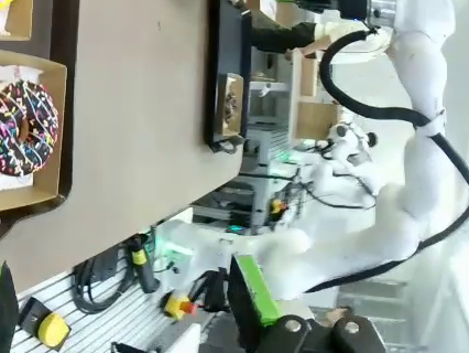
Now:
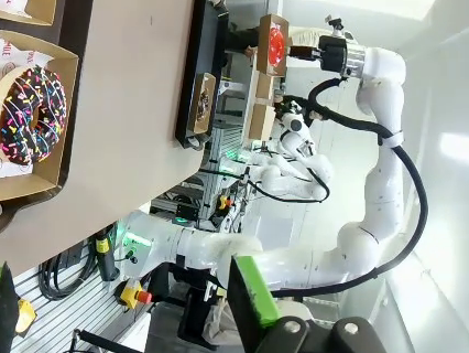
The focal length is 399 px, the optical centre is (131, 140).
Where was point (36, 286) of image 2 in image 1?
[70, 300]
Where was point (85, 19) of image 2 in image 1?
[72, 30]
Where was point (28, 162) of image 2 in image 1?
[19, 173]
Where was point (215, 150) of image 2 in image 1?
[264, 153]
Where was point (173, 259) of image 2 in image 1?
[216, 267]
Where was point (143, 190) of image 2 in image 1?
[171, 198]
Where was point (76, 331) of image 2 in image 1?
[113, 344]
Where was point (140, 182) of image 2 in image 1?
[166, 190]
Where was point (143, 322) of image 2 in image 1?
[191, 333]
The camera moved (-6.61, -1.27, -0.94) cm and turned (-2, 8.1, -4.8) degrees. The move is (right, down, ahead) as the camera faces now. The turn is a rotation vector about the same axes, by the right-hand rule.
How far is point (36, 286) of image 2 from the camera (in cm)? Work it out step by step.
Match in image 1: (70, 300)
Lens distortion: too large to triangulate
Depth by eye: about 76.1 cm
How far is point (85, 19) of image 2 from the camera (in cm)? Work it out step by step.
Match in image 1: (72, 30)
Lens distortion: small
With the camera's turn undone = (72, 30) rotated by (2, -8.1, 4.8) degrees = (22, 4)
Shift in x = 22 - 85 = -63 px
Pixels from centre = 22 - 131 = -109 px
Depth = (focal length * move right - pixels from centre * move ahead) / shift = (399 * (-6.61) - (-109) * (-0.94)) / (-63) = (-2637.39 - 102.46) / (-63) = -2739.85 / (-63) = 43.5 cm
